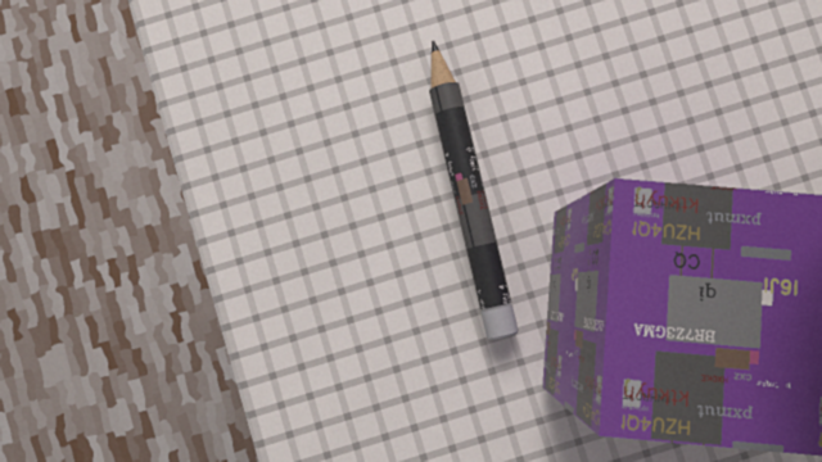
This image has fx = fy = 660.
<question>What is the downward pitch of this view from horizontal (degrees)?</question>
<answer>85</answer>
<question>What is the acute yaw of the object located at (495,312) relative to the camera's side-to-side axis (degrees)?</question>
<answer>77</answer>
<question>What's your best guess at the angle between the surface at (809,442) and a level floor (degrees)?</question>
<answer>0</answer>
